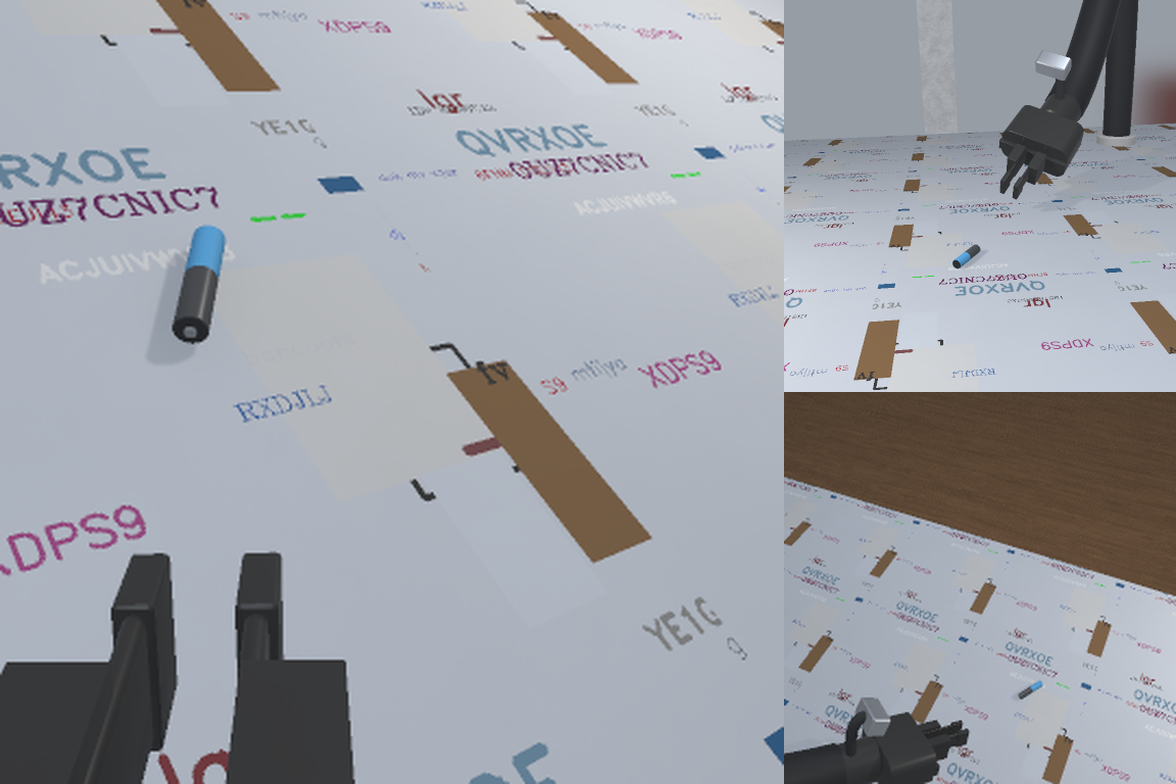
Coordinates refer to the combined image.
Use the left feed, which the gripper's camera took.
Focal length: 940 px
> Okay, the point at [188, 4] versus the battery at pixel [199, 286]: which one's closer to the camera?
battery at pixel [199, 286]
> The point at [404, 70] or the point at [81, 342]: which one is nearer the camera?
point at [81, 342]
> How far back from the lens is the point at [355, 721]? Use mm. Digits only.
206
> How far from the camera would you say the point at [53, 656] is? Use mm. Digits only.
190
> At what distance from the camera does the point at [776, 752] appear? Use mm. Digits only.
244
> distance from camera to the point at [580, 708]? Use mm. Digits only.
231
> How far would I have to move to get from the point at [188, 4] to the point at [776, 752] in a straight line? Use mm. Digits only.
356
